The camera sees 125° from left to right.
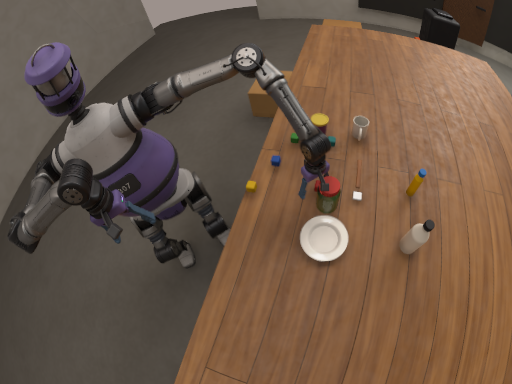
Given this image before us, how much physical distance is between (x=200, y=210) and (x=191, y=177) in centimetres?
19.2

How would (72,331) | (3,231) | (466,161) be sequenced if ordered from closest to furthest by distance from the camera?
(466,161) → (72,331) → (3,231)

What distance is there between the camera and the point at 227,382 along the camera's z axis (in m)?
0.558

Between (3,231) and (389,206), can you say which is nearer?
(389,206)

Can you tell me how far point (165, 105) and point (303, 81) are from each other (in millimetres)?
894

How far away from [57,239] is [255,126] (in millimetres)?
2577

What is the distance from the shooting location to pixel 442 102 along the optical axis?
1011mm

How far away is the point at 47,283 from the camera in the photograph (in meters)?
1.694

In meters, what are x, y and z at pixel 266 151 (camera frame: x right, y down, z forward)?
(0.046, -0.176, 1.010)

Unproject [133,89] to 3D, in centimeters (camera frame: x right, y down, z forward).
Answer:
(-209.3, -175.1, 337.2)

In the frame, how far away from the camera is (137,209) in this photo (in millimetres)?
493

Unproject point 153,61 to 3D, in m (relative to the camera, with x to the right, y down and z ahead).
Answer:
(-2.065, -2.629, 3.914)

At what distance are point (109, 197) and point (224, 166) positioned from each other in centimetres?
163.5

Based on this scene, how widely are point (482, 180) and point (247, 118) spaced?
2.090 meters

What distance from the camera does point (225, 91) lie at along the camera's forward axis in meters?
2.693

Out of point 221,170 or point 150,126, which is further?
point 150,126

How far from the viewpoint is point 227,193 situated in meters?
1.883

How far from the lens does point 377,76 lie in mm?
1200

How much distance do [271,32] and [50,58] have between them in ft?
13.892

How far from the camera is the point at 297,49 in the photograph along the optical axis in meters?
3.054

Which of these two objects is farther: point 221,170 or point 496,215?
point 221,170

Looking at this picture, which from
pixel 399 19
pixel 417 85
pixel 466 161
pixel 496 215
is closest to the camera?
pixel 496 215

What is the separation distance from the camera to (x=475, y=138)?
844mm
